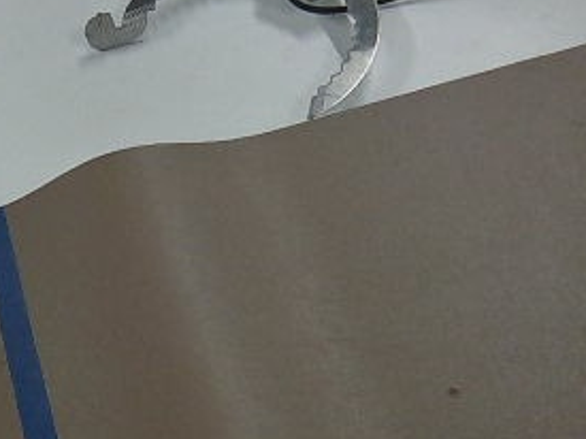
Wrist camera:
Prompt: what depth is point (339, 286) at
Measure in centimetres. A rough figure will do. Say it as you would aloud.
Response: Thirty-two centimetres

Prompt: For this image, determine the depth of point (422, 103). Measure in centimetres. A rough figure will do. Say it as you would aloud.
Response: Thirty-seven centimetres

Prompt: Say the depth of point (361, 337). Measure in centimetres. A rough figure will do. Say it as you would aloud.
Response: Thirty-one centimetres

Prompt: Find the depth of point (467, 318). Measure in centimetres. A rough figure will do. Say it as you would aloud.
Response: Thirty-one centimetres

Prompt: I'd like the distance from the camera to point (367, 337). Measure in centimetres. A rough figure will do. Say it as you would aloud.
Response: Thirty-one centimetres

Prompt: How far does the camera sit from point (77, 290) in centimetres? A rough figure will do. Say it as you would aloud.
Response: Thirty-two centimetres

